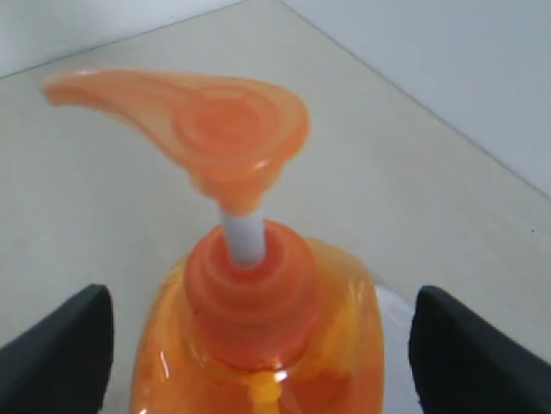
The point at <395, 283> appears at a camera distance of 15in.
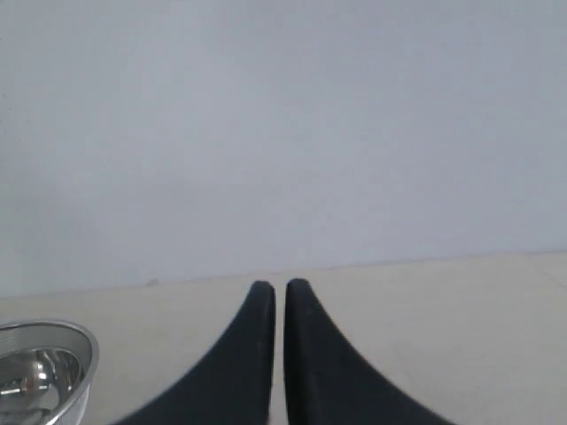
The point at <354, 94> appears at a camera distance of 24in.
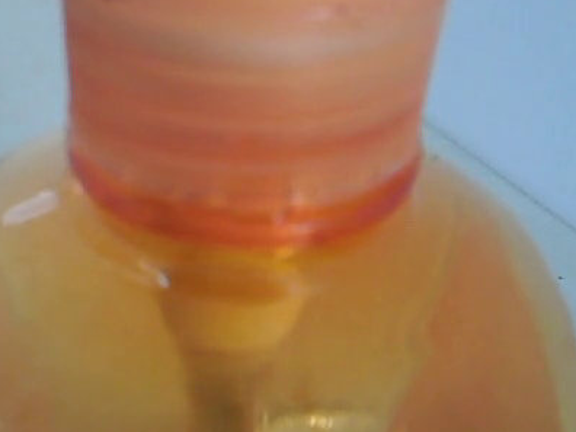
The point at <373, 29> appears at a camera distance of 17in.
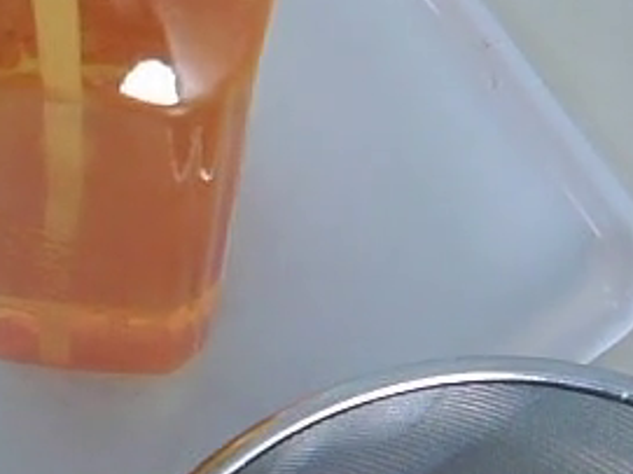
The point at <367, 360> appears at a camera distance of 14in.
